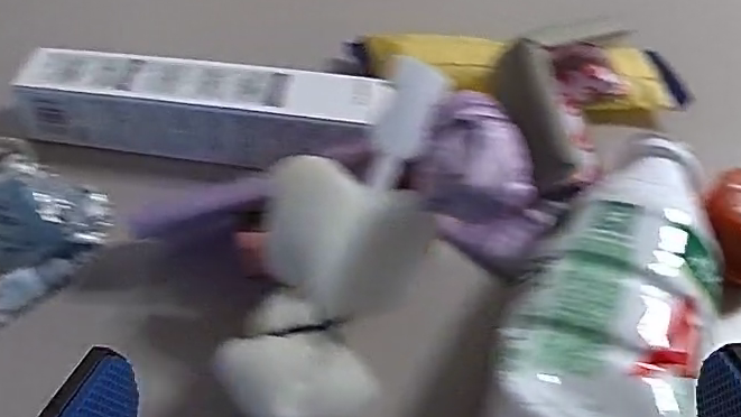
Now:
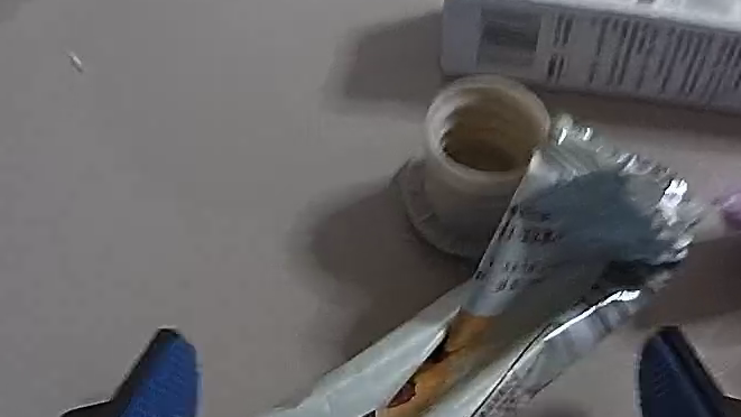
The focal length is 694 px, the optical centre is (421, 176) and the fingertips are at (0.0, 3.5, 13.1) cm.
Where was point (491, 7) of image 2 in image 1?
[34, 96]
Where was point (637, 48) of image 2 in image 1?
[120, 119]
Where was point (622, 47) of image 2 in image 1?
[112, 119]
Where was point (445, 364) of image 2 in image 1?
out of view
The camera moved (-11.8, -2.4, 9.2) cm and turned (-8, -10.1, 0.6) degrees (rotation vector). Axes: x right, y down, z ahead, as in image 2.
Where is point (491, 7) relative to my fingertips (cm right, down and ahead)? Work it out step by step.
Same point in image 1: (34, 96)
Lens distortion: too large to triangulate
Estimated depth ~ 15.2 cm
Right of the camera = (x - centre x) * depth / focal length = (491 - 421) * 15.2 / 694 = 1.5 cm
Down from the camera = (y - centre y) * depth / focal length = (7 - 176) * 15.2 / 694 = -3.7 cm
From the fingertips = (right, down, depth) - fingertips = (1.5, -3.7, 15.2) - (0.0, 3.5, 13.1) = (1.5, -7.2, 2.1) cm
Would the fingertips close on that exact spot? no
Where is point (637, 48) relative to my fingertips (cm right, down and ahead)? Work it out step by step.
Same point in image 1: (120, 119)
Lens distortion: too large to triangulate
Estimated depth ~ 15.5 cm
Right of the camera ~ 5.1 cm
Down from the camera ~ -3.0 cm
From the fingertips = (right, down, depth) - fingertips = (5.1, -3.0, 15.5) - (0.0, 3.5, 13.1) = (5.1, -6.5, 2.4) cm
Would the fingertips close on that exact spot? no
